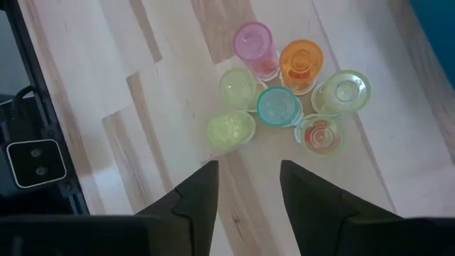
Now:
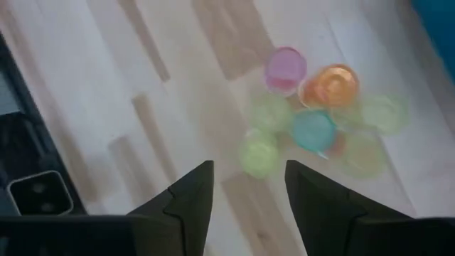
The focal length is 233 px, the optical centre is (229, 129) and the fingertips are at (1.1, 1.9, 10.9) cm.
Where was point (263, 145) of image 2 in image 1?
[233, 119]
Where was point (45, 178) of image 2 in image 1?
[44, 145]
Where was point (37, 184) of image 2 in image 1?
[35, 149]
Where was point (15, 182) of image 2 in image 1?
[15, 144]
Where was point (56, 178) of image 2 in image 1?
[53, 146]
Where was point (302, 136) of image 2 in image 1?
[265, 111]
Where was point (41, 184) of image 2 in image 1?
[39, 150]
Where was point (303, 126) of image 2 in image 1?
[267, 102]
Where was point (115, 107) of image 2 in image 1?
[111, 84]
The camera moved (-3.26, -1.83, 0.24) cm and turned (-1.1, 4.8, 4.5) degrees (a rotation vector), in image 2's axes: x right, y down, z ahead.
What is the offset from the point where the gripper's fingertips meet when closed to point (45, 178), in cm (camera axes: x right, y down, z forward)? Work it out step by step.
In image 1: (44, 145)
Lens distortion: small
Without the rotation = (44, 145) rotated by (1.1, -4.8, -4.5) degrees = (12, 158)
Parallax in x = 12 − 45 = -33 px
Pixels from centre = 12 − 229 = -217 px
Depth = (focal length × move right − pixels from centre × move ahead) / parallax = (233 × (-3.26) − (-217) × 0.24) / (-33) = (-759.58 − (-52.08)) / (-33) = -707.5 / (-33) = 21.4 cm
Right of the camera ≈ -17.1 cm
Down from the camera ≈ 4.5 cm
From the fingertips = (right, down, depth) − fingertips = (-17.1, 4.5, 21.4) − (1.1, 1.9, 10.9) = (-18.2, 2.6, 10.5) cm
Between the fingers? no
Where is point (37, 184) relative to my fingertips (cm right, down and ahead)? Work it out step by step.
In image 1: (35, 149)
Lens distortion: small
Without the rotation = (35, 149) rotated by (1.1, -4.8, -4.5) degrees = (2, 163)
Parallax in x = 2 − 37 = -35 px
Pixels from centre = 2 − 229 = -227 px
Depth = (focal length × move right − pixels from centre × move ahead) / parallax = (233 × (-3.26) − (-227) × 0.24) / (-35) = (-759.58 − (-54.48)) / (-35) = -705.1 / (-35) = 20.1 cm
Right of the camera ≈ -16.8 cm
Down from the camera ≈ 4.8 cm
From the fingertips = (right, down, depth) − fingertips = (-16.8, 4.8, 20.1) − (1.1, 1.9, 10.9) = (-17.9, 2.9, 9.2) cm
Between the fingers? no
